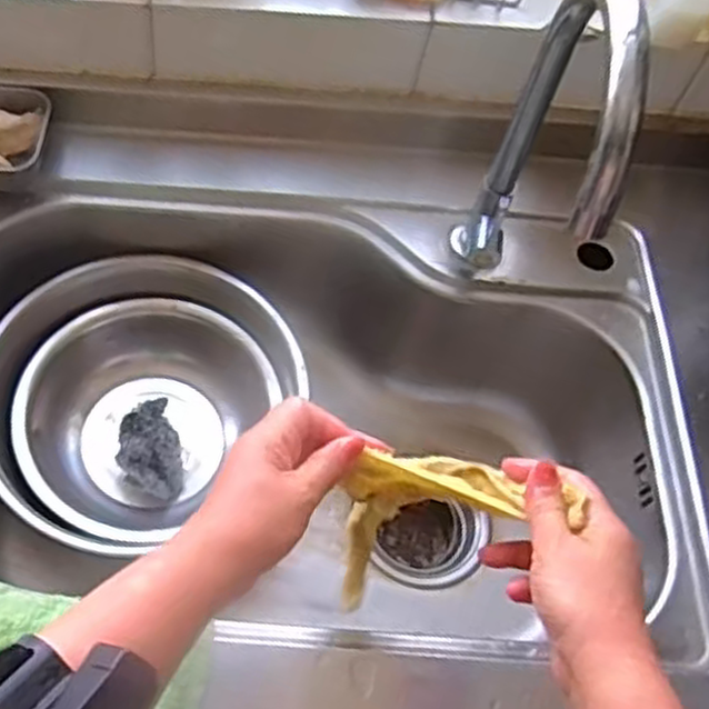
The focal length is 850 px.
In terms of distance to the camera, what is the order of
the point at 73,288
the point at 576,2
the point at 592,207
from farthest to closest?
the point at 73,288 → the point at 576,2 → the point at 592,207

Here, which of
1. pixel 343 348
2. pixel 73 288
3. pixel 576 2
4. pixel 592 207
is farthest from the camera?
pixel 343 348

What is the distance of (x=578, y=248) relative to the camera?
843mm

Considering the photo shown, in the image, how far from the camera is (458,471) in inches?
21.88

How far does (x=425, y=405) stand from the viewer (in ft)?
3.132

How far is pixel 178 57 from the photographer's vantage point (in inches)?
49.30

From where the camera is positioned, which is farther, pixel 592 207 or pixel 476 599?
pixel 476 599

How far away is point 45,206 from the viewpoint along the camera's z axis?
0.790m

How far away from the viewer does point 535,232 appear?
88.3cm

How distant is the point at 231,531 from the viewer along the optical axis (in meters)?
0.436

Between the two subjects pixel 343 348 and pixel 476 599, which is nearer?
pixel 476 599

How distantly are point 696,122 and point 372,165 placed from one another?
32.4 cm

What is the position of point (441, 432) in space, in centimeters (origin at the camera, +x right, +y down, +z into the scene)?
(9.0, 8.6, 95.5)

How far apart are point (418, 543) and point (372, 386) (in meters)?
0.180

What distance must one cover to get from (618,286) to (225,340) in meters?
0.370

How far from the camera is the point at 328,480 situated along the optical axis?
480 mm

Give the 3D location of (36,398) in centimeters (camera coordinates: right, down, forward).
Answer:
(-31.7, 4.4, 80.7)

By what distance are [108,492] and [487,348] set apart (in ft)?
1.361

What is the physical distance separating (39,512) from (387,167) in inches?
21.29

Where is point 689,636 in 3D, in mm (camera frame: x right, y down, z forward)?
(245, 211, 678)

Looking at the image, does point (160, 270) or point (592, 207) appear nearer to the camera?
point (592, 207)

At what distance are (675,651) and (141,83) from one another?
66.9 centimetres

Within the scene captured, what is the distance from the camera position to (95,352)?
813 mm
